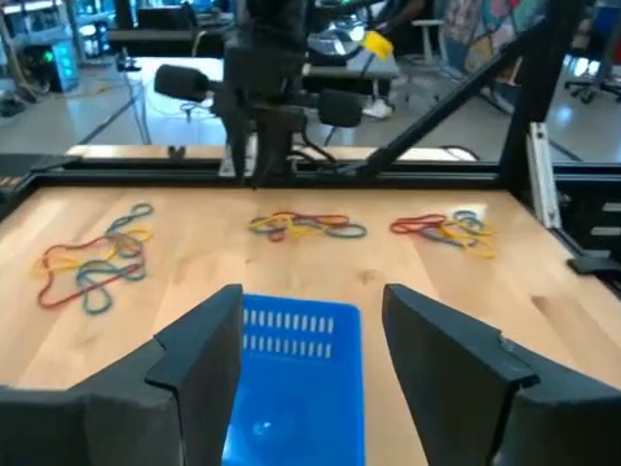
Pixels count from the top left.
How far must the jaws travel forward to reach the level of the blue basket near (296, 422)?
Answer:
5.7 inches from the fingertips.
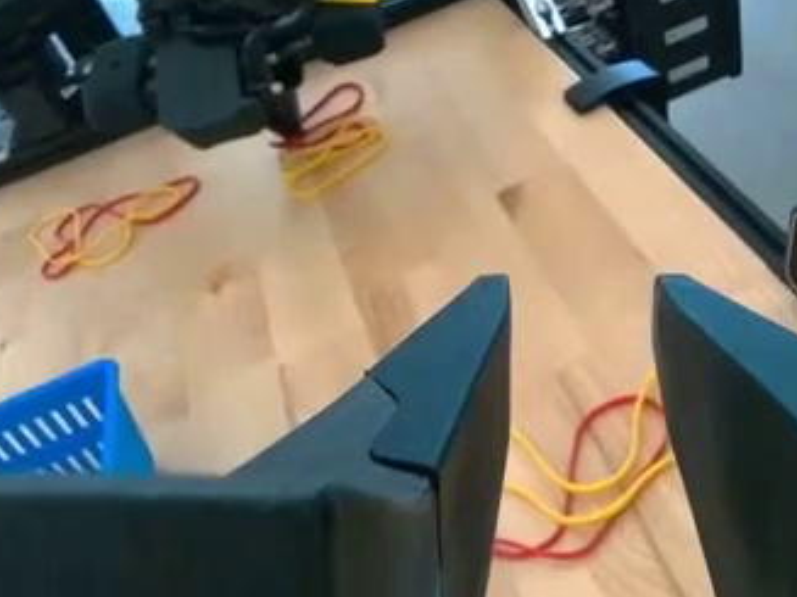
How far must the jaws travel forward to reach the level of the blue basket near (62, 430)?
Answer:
7.4 inches from the fingertips.
